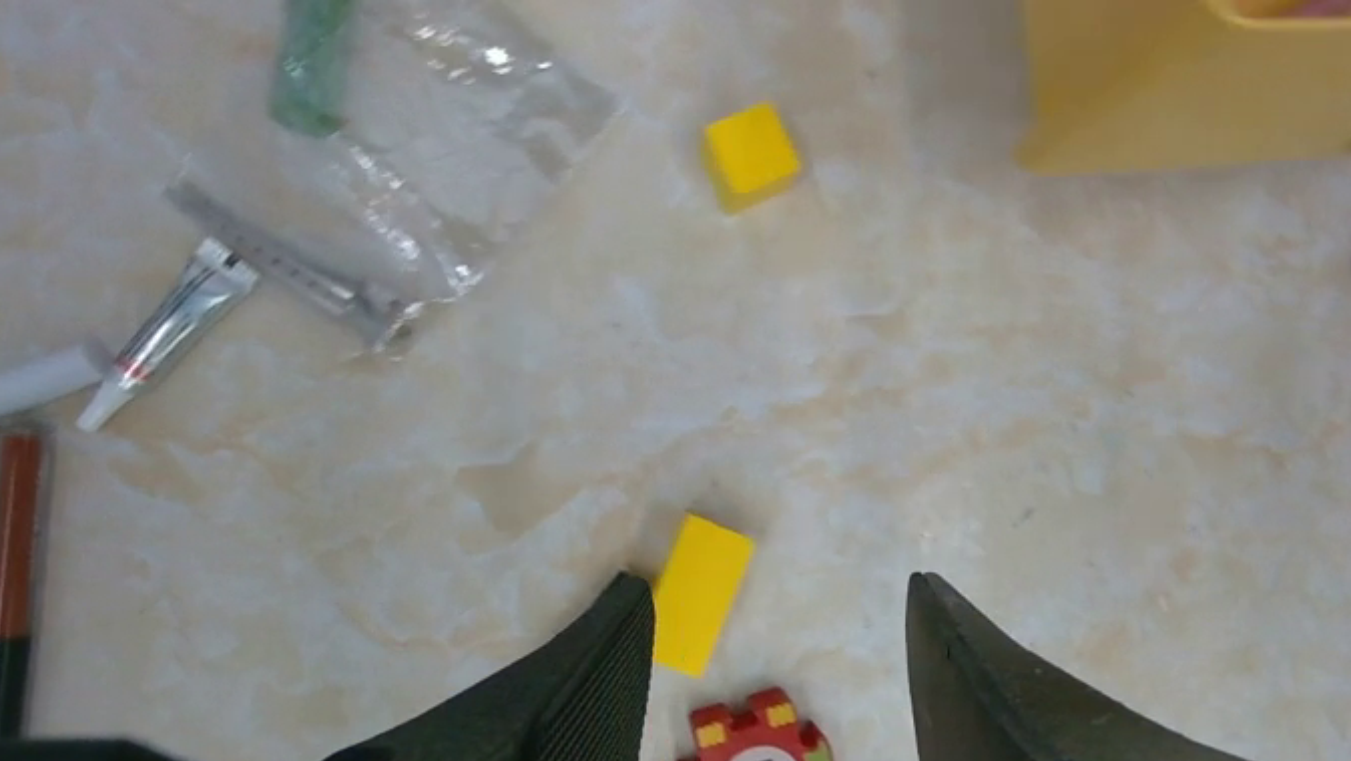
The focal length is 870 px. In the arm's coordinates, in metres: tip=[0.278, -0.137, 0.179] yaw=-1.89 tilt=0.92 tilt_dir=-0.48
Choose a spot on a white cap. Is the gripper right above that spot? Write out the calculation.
White cap: pixel (29, 386)
Going straight down, the gripper lands at: (691, 553)
Gap right in the picture ≈ -0.202 m
Gap up in the picture ≈ 0.052 m
Picture right, in the arm's axes = (cos(yaw), sin(yaw)) = (cos(-1.89), sin(-1.89)) = (-0.314, -0.949)
Picture up, in the arm's axes = (-sin(yaw), cos(yaw)) = (0.949, -0.314)
Move = gap right × picture right + gap up × picture up = -0.202 × (-0.314, -0.949) + 0.052 × (0.949, -0.314) = (0.113, 0.175) m
Goal = tip + move = (0.278, -0.137) + (0.113, 0.175) = (0.391, 0.038) m
Length of the move = √(0.113² + 0.175²) = 0.208 m
Lined up (within 0.02 m)? 0.208 ≥ 0.02, so no
